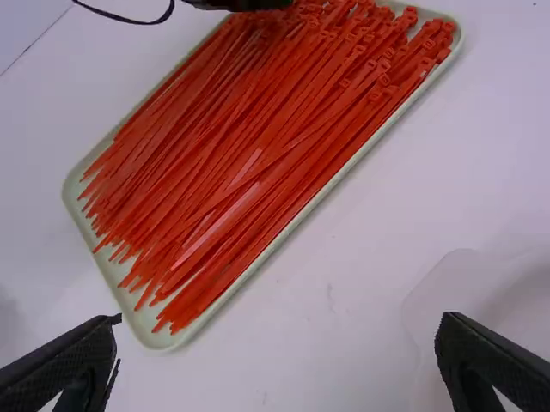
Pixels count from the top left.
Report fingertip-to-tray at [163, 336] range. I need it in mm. 207 millimetres.
